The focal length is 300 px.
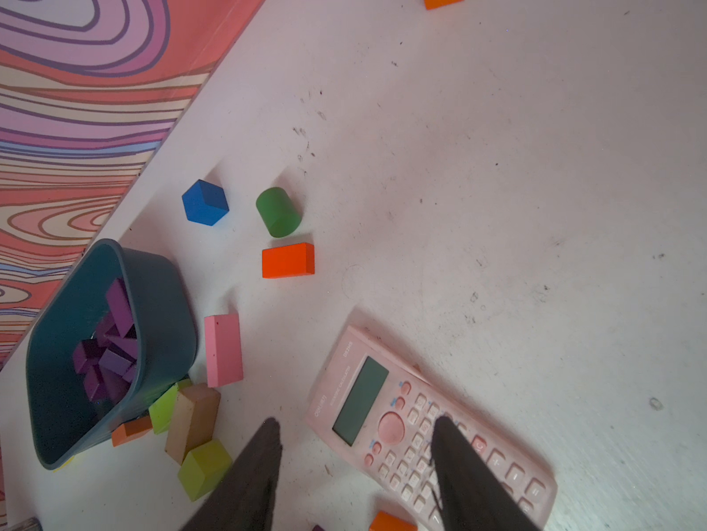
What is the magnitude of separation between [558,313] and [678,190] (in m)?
0.086

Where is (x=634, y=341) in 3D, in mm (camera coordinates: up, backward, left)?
(-39, -164, -156)

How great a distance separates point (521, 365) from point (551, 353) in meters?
0.018

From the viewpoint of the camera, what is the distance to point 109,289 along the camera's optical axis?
0.337 metres

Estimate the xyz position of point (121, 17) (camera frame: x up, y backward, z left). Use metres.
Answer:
(0.243, -0.313, 0.244)

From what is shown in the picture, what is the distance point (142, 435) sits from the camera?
0.363 metres

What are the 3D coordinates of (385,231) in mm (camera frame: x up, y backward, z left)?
(26, -238, -25)

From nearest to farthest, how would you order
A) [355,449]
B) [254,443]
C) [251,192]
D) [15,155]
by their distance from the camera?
1. [254,443]
2. [355,449]
3. [251,192]
4. [15,155]

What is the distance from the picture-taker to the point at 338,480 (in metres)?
0.240

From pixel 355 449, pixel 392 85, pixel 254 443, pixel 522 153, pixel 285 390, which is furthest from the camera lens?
pixel 285 390

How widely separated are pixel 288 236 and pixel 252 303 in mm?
74

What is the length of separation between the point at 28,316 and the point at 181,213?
1.610 ft

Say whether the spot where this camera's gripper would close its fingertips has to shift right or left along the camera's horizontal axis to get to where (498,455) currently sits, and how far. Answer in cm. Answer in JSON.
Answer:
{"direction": "right", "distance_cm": 8.6}

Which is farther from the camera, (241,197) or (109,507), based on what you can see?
(109,507)

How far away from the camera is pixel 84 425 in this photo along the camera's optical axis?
393mm

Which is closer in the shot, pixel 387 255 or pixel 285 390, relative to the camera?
pixel 387 255

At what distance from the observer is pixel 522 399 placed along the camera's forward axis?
0.611 feet

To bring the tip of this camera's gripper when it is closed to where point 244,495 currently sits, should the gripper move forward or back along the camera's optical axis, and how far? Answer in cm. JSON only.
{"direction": "back", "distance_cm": 3.0}

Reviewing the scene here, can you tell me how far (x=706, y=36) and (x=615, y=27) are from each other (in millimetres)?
42

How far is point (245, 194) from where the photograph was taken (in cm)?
31.6

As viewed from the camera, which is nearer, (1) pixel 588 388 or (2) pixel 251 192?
(1) pixel 588 388

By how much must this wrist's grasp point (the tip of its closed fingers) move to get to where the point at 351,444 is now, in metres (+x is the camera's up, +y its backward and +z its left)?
(-0.073, -0.124, 0.003)

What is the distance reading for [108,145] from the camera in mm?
404

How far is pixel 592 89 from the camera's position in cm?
18.2

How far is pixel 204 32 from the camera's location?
1.164 feet

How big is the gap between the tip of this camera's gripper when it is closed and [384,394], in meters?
0.123

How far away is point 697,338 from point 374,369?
0.179m
